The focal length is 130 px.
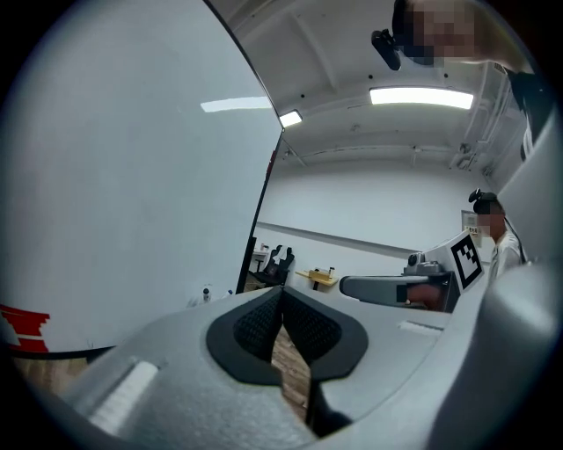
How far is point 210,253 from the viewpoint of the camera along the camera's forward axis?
0.374 meters

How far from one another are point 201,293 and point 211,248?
154 millimetres

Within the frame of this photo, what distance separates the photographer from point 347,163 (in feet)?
8.408

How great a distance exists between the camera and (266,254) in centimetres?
307.6

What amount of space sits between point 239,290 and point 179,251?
34.0 cm

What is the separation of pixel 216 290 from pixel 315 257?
2.441 m

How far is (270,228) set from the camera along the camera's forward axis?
3.477 meters

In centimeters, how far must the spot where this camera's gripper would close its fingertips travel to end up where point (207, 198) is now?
32.2

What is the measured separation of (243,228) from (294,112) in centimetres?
190.4

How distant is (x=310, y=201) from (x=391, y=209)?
161.2cm

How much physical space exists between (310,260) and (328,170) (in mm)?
2021

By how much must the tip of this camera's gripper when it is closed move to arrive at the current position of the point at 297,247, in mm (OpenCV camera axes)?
(368, 488, 2797)

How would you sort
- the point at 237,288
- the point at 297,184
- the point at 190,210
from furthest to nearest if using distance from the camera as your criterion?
1. the point at 297,184
2. the point at 237,288
3. the point at 190,210

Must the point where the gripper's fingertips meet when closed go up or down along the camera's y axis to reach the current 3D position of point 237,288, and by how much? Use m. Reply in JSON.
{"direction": "down", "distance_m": 0.227}

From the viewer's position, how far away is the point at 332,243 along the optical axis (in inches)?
97.88

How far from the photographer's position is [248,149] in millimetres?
426

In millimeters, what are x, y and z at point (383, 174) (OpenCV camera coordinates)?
(1965, -939, 2100)

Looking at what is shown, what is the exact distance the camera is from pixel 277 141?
1.918 ft

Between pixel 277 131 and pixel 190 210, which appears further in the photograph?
pixel 277 131

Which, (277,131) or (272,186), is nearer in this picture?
(277,131)

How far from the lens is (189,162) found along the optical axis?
0.257 m

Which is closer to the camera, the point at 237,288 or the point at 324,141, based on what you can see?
the point at 237,288

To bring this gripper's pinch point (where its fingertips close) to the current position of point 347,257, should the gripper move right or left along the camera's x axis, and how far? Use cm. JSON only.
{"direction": "right", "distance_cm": 122.9}

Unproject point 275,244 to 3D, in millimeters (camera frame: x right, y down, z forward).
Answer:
(-127, 542, 3279)

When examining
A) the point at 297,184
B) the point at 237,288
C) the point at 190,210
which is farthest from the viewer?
the point at 297,184

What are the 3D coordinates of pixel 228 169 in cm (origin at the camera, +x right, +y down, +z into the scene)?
(-15.9, -16.4, 37.0)

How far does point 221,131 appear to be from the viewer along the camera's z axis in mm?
307
